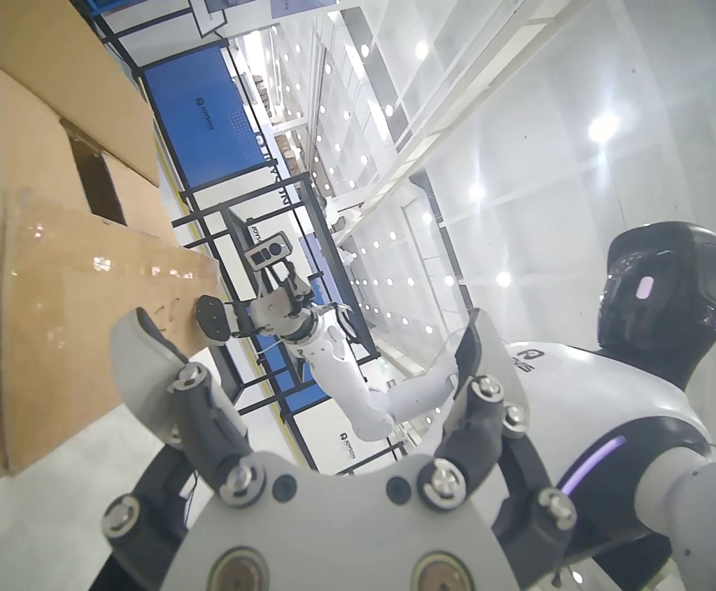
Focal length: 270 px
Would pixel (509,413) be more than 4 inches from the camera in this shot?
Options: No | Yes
No
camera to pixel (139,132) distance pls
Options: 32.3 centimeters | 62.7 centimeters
32.3 centimeters
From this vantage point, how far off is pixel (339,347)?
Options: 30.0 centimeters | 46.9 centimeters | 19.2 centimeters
46.9 centimeters
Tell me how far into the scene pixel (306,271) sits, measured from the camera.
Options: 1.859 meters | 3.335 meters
3.335 meters
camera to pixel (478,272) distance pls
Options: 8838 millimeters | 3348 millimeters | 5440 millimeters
5440 millimeters
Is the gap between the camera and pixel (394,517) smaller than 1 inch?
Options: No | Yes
No
